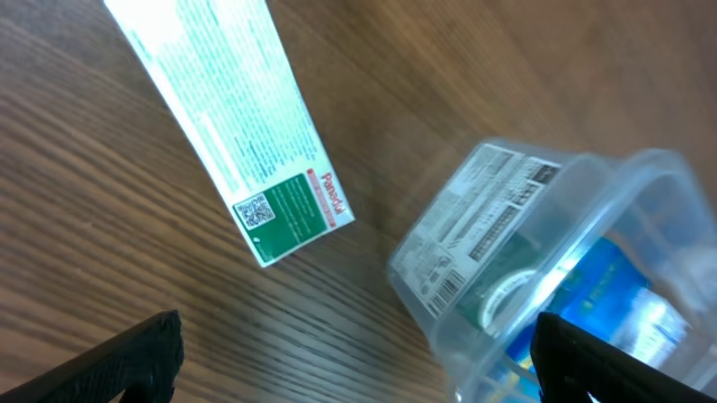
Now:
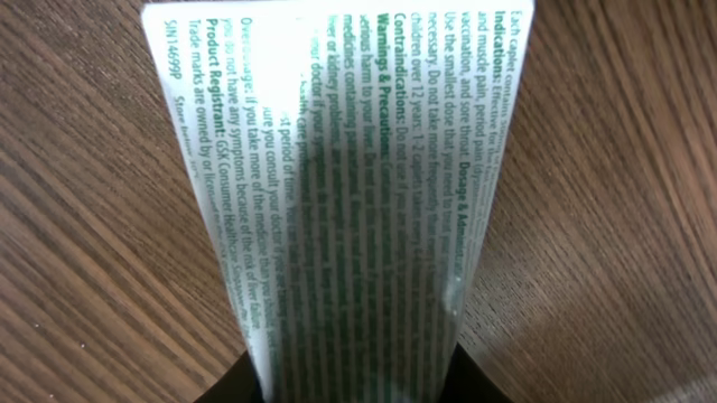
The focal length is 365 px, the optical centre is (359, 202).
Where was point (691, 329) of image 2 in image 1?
[440, 107]
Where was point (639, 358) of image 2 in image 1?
[422, 132]
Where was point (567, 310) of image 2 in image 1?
[372, 113]
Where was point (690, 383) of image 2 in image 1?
[453, 139]
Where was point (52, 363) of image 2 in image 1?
[72, 243]
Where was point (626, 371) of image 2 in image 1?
[418, 142]
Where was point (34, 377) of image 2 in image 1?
[63, 258]
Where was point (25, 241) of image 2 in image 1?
[29, 158]
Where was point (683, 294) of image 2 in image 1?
[427, 87]
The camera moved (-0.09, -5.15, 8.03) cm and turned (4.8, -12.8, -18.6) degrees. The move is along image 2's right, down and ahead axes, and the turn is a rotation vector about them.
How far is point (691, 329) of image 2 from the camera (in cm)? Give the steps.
In image 1: (440, 107)
Lens distortion: small
With the camera's turn undone = (440, 107) rotated by (-4.8, 12.8, 18.6) degrees = (552, 178)
Parallax in y = 178 − 329 = -151 px
Pixels from centre = 178 − 202 = -24 px
Depth = (focal length × move down − pixels from centre × move ahead) / parallax = (365 × (-5.15) − (-24) × 8.03) / (-151) = (-1879.75 − (-192.72)) / (-151) = -1687.03 / (-151) = 11.2 cm
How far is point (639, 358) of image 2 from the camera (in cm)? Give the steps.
In image 1: (422, 132)
Lens distortion: small
With the camera's turn undone = (422, 132) rotated by (-4.8, 12.8, 18.6) degrees = (524, 198)
Parallax in y = 198 − 358 = -160 px
Pixels from centre = 198 − 202 = -4 px
Depth = (focal length × move down − pixels from centre × move ahead) / parallax = (365 × (-5.15) − (-4) × 8.03) / (-160) = (-1879.75 − (-32.12)) / (-160) = -1847.63 / (-160) = 11.5 cm
